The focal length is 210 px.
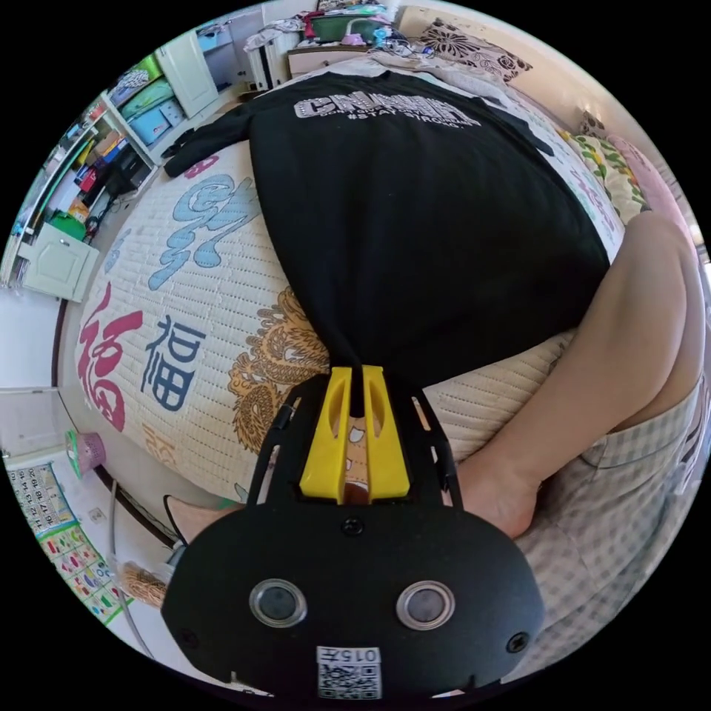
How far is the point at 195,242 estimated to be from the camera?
18.4 centimetres

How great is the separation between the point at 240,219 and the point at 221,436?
242 millimetres

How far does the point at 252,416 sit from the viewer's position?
0.177 m

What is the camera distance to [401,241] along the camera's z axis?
0.197 m

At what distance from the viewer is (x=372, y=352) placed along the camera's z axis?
19.3 cm

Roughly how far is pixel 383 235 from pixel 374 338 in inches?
4.29

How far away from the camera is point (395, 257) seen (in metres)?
0.196

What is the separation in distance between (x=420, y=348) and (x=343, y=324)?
0.076m

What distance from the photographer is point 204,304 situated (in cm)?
18.2

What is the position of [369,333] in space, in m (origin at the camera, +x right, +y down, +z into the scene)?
(0.010, -0.026, 0.192)

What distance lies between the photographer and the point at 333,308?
18.6 cm

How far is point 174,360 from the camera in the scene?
0.174 metres

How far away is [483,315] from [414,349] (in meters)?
0.089

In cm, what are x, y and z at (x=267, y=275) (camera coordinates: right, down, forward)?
(-9.1, -8.7, 18.7)

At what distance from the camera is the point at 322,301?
0.604 ft

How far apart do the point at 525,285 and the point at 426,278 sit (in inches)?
5.88

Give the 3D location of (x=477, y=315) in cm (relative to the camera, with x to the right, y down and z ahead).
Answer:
(12.5, -4.9, 19.7)

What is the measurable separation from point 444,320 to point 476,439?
0.437ft
